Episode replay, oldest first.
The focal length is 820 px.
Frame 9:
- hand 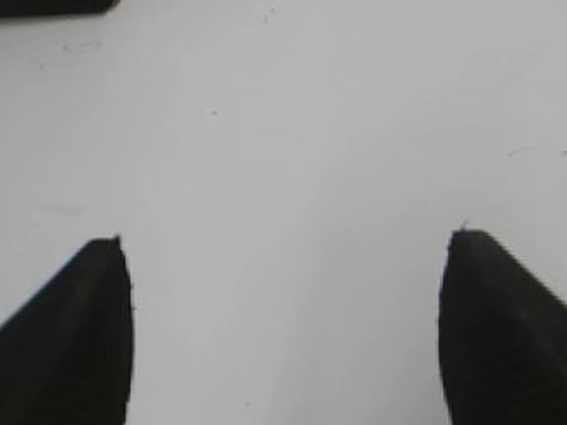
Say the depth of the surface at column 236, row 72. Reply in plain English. From where the picture was taken, the surface at column 236, row 72 is about 423 mm away.
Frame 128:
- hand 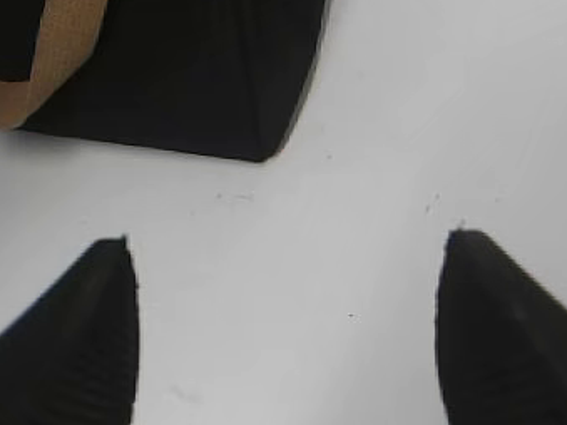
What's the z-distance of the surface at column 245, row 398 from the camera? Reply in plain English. As far as I can tell, the surface at column 245, row 398 is 397 mm from the camera.
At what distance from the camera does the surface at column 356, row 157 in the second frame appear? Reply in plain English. The distance between the camera and the surface at column 356, row 157 in the second frame comes out to 433 mm.
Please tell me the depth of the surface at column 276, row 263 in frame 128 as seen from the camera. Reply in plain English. The surface at column 276, row 263 in frame 128 sits 417 mm from the camera.
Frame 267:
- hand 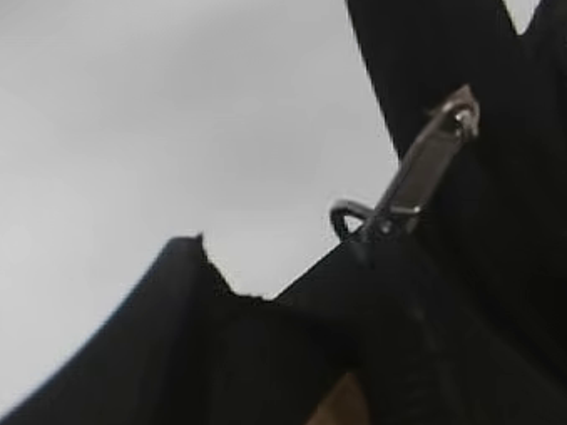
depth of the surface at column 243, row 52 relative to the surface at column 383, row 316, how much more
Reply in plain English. The depth of the surface at column 243, row 52 exceeds that of the surface at column 383, row 316 by 277 mm.
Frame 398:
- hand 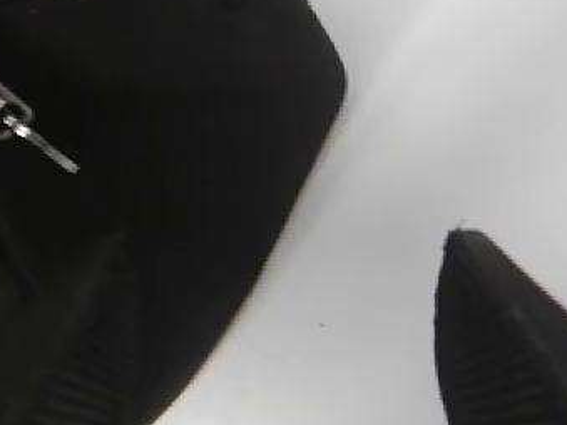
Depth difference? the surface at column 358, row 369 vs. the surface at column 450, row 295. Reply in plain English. The distance from the camera to the surface at column 358, row 369 minus the distance to the surface at column 450, row 295 comes out to 210 mm.
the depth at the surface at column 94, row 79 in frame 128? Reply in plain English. The camera is separated from the surface at column 94, row 79 in frame 128 by 392 mm.
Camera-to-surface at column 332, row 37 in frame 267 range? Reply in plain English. The surface at column 332, row 37 in frame 267 is at a depth of 384 mm.
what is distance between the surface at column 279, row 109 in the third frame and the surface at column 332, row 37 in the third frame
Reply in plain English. The distance from the surface at column 279, row 109 in the third frame to the surface at column 332, row 37 in the third frame is 45 mm.
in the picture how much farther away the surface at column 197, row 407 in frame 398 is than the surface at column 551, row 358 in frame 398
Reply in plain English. The depth gap between the surface at column 551, row 358 in frame 398 and the farther surface at column 197, row 407 in frame 398 is 237 mm.
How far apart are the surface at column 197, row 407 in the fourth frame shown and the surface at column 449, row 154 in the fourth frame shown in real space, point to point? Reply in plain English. In the real scene, the surface at column 197, row 407 in the fourth frame shown and the surface at column 449, row 154 in the fourth frame shown are separated by 139 mm, point to point.
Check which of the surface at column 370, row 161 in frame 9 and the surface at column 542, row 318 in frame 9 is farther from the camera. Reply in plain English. Of the surface at column 370, row 161 in frame 9 and the surface at column 542, row 318 in frame 9, the one sitting further away is the surface at column 370, row 161 in frame 9.
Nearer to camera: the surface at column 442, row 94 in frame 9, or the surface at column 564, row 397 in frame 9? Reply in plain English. Between the surface at column 442, row 94 in frame 9 and the surface at column 564, row 397 in frame 9, the one more in the foreground is the surface at column 564, row 397 in frame 9.
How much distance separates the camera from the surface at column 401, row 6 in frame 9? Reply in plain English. From where the picture was taken, the surface at column 401, row 6 in frame 9 is about 443 mm away.
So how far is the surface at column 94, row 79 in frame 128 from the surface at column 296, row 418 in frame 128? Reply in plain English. The surface at column 94, row 79 in frame 128 and the surface at column 296, row 418 in frame 128 sit about 186 mm from each other.
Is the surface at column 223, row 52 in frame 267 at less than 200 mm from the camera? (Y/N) N
